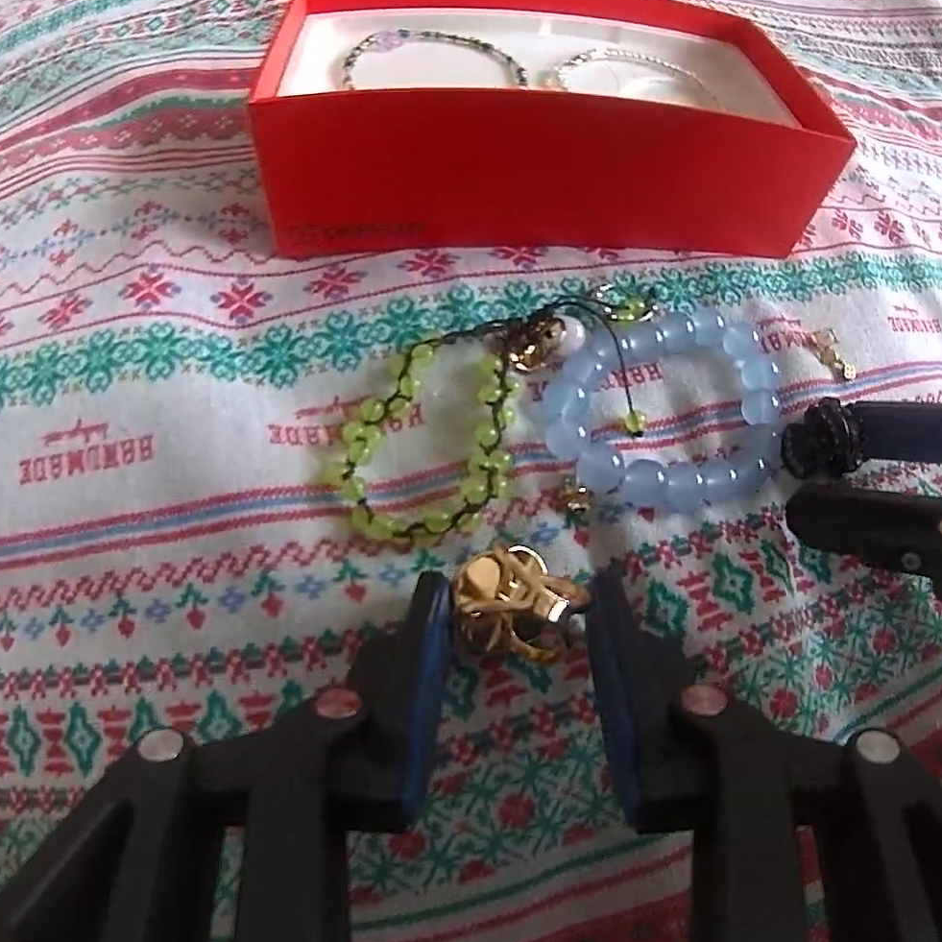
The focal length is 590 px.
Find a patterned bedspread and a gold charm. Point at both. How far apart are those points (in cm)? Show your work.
Patterned bedspread: pixel (58, 388), depth ~ 11.9 cm
Gold charm: pixel (505, 600), depth ~ 11.7 cm
Offset across the image ~ 12.5 cm
Depth offset = 11.9 - 11.7 = 0.2 cm
Total distance = sqrt(offset across the image**2 + depth offset**2) = sqrt(12.5**2 + 0.2**2) = 12.5 cm
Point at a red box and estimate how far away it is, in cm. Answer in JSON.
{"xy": [394, 166], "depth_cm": 14.3}
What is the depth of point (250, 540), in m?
0.12
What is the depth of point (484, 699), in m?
0.11
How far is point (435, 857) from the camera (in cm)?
9.3
